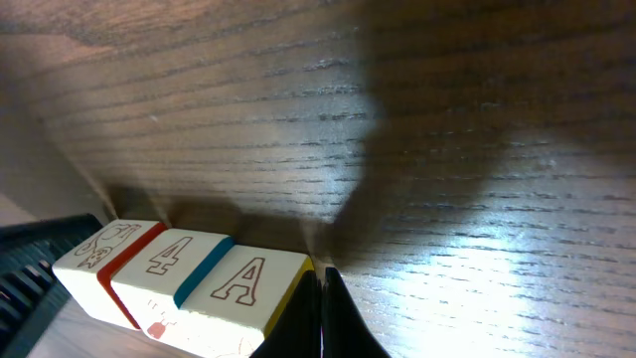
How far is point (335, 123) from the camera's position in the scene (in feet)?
0.245

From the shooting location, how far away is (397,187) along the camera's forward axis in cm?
7.7

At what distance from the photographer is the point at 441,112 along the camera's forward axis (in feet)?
0.211

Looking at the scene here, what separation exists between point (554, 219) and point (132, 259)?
0.121 m

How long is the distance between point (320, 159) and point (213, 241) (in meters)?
0.053

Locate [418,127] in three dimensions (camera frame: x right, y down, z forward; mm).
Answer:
(22, -10, 68)

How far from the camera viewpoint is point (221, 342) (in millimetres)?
90

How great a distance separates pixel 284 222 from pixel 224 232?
0.028 meters

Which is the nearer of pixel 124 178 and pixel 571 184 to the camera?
pixel 571 184

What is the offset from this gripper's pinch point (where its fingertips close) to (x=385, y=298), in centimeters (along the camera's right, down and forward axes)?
(2.2, 0.2, 0.4)

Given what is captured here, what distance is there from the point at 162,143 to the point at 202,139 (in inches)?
0.70

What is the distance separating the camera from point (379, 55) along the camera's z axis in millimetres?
63

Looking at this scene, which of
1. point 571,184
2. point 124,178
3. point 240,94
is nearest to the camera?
point 571,184

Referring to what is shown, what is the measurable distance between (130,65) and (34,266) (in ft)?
0.305

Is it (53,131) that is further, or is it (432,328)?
(53,131)

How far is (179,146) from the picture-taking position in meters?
0.101

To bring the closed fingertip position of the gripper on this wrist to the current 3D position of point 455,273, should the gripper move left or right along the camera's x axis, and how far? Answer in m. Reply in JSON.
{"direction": "right", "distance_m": 0.037}

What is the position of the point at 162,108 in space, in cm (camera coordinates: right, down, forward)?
(-4.5, -2.0, 9.5)

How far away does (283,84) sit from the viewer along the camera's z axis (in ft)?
0.246

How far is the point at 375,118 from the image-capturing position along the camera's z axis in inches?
2.78

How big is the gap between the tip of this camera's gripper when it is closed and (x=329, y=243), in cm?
1.6

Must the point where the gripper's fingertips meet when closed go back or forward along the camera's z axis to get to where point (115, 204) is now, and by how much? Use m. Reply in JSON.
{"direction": "forward", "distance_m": 0.041}

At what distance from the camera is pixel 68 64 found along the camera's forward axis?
102 millimetres

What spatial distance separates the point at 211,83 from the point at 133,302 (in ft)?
0.242

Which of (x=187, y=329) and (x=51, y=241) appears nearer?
(x=187, y=329)

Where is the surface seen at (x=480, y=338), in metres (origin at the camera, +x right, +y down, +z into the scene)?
(0.047, 0.046, 0.091)

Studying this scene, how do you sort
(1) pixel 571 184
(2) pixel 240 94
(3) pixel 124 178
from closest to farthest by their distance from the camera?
(1) pixel 571 184 → (2) pixel 240 94 → (3) pixel 124 178
